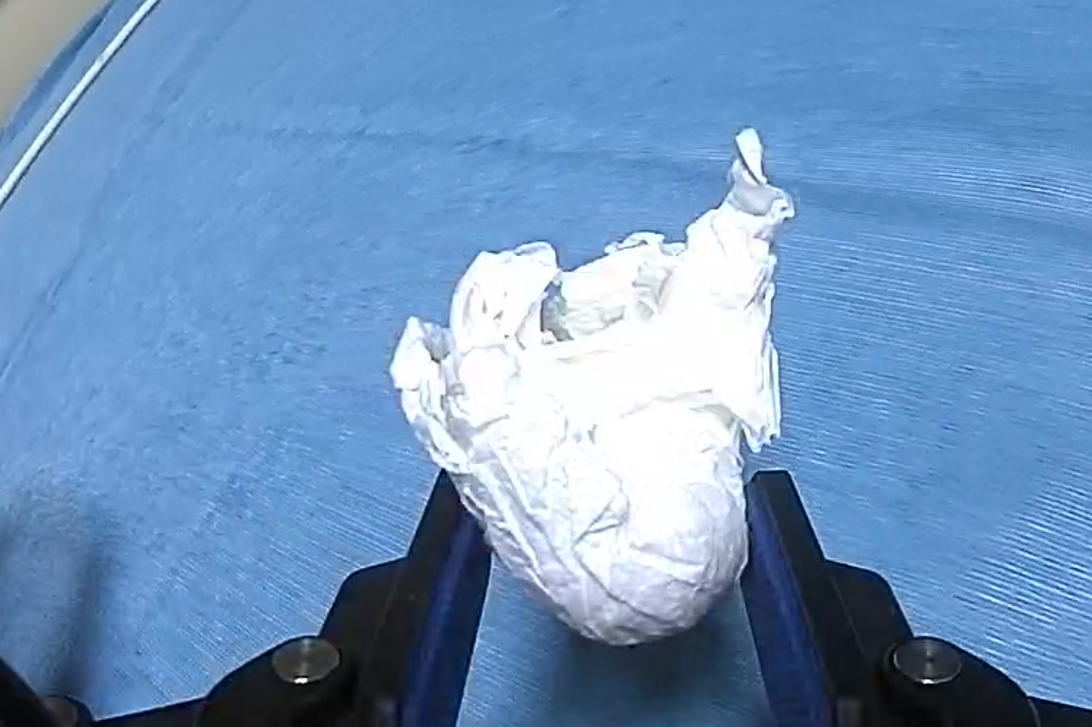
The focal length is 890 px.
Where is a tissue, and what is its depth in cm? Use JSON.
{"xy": [595, 402], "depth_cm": 11.4}
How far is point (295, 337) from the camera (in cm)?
29.5
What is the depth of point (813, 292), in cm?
22.4
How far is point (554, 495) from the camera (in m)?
0.106
